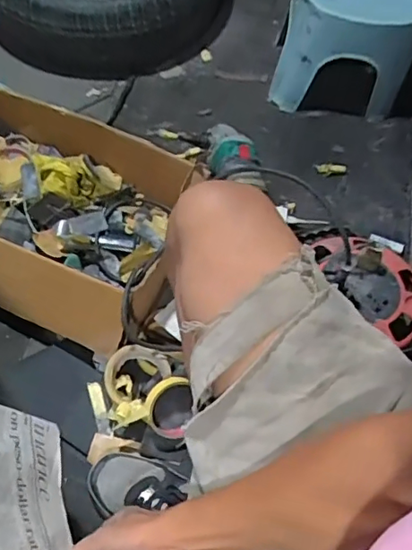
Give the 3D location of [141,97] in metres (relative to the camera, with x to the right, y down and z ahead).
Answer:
(-0.137, -0.357, 1.172)

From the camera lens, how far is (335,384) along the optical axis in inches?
17.95

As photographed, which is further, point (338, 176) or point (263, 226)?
point (338, 176)

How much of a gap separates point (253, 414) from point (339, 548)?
0.425ft

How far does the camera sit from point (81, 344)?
80.3 cm

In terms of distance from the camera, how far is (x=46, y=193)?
34.43 inches

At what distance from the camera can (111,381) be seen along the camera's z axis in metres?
0.797

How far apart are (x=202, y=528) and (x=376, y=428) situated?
18.4 cm

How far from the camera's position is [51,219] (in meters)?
0.924

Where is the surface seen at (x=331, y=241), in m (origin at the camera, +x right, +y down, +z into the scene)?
(0.193, -0.048, 0.912)

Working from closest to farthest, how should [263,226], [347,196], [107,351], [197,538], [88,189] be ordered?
1. [197,538]
2. [263,226]
3. [107,351]
4. [88,189]
5. [347,196]

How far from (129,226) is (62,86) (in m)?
0.412

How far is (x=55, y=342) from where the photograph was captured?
840 mm

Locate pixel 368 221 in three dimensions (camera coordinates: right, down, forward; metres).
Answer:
(0.275, -0.086, 1.016)

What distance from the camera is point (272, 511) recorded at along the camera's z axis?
0.411m

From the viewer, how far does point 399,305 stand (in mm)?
837

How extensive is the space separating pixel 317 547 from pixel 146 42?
97.2 cm

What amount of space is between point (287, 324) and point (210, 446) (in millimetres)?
135

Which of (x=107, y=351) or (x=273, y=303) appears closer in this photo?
(x=273, y=303)

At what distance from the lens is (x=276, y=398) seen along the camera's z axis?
1.544 feet

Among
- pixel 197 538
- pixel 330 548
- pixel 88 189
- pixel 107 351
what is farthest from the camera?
pixel 88 189

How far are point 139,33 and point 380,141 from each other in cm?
49.4

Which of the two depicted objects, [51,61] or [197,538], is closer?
[197,538]
